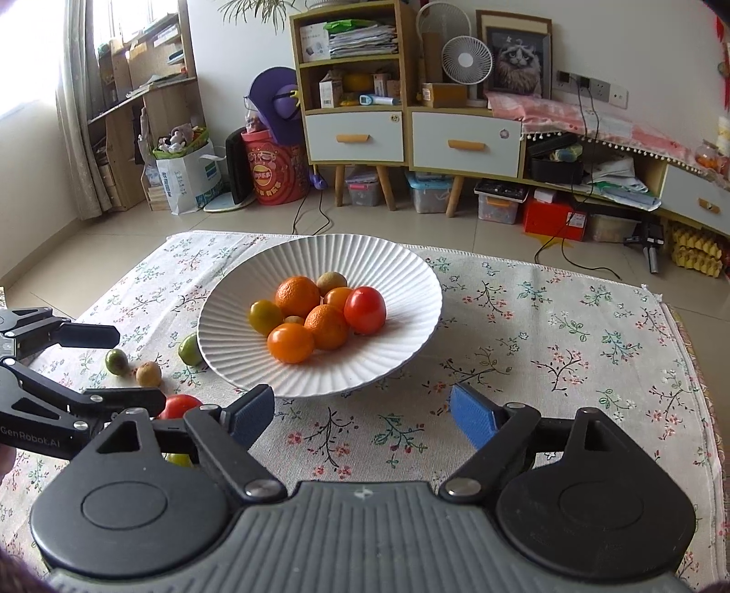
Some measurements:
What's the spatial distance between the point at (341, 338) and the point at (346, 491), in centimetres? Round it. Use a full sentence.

Measured point to point, the point at (341, 338) and the point at (346, 491) are 21 centimetres apart.

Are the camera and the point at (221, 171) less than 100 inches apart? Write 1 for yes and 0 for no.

1

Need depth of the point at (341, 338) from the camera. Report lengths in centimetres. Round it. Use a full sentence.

The range from the camera to the point at (341, 338) is 27 centimetres.

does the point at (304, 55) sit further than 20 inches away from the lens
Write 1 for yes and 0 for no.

1

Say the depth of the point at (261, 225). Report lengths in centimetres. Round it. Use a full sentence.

Relative to the camera, the point at (261, 225) sits at a depth of 126 centimetres.

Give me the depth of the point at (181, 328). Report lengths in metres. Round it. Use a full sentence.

From the lens, the point at (181, 328) is about 0.33 metres away.

